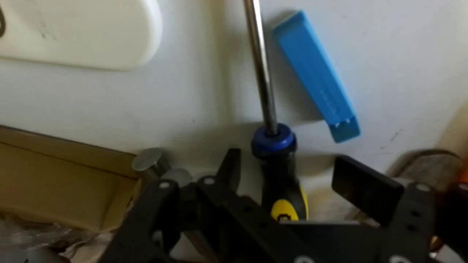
A gripper closing on the blue block at (296,37) needs an opening of about 1.3 cm.
Of the two, the blue block at (296,37) and the screwdriver at (273,140), the one nearest the camera is the blue block.
The screwdriver at (273,140) lies at a distance from the blue block at (296,37) of about 4.6 cm.
